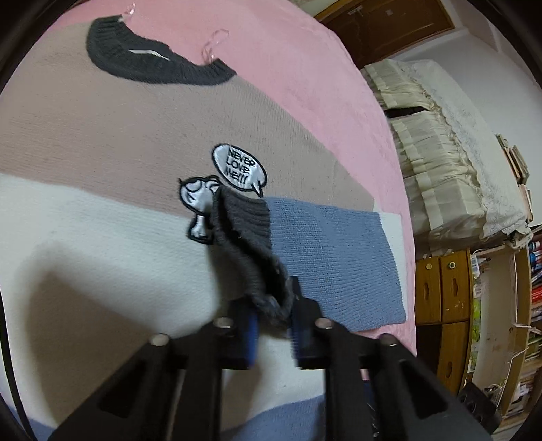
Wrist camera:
Comparing how far the spot at (254,62) and the spot at (215,230) are from the camera, the farther is the spot at (254,62).
Looking at the spot at (359,160) and the spot at (318,233), what sits nearer the lens is the spot at (318,233).
In this image, the depth of the spot at (163,146) is roughly 12 cm.
The z-distance from the camera to the spot at (193,369) is 5 cm.
Seen from the camera, the spot at (445,235) lies at a depth of 79 cm.
The distance of the spot at (163,146) from the spot at (318,233) is about 13 cm.
